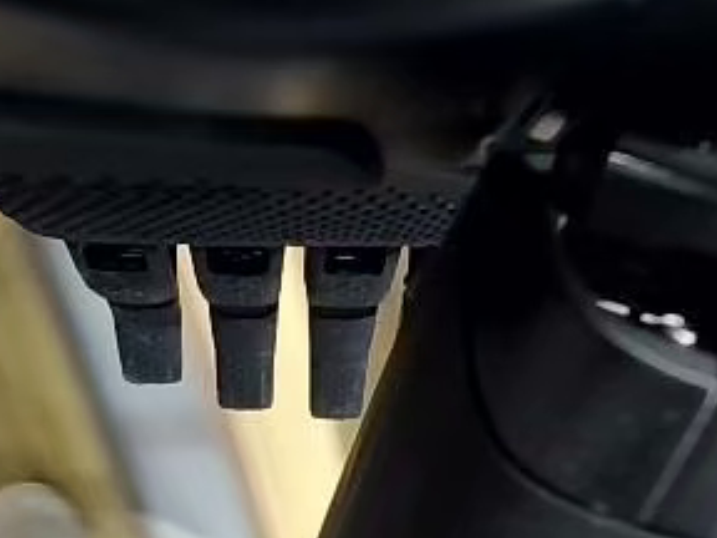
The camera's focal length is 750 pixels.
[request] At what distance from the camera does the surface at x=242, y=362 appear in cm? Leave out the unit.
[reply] 16.6
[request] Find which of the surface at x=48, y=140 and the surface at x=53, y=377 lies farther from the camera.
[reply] surface at x=53, y=377
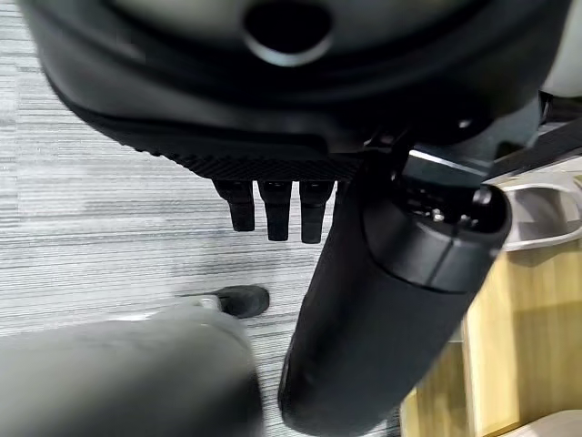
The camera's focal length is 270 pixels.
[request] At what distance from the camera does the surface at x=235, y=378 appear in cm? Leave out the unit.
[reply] 14.0
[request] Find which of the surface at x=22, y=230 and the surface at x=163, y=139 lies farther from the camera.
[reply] surface at x=22, y=230
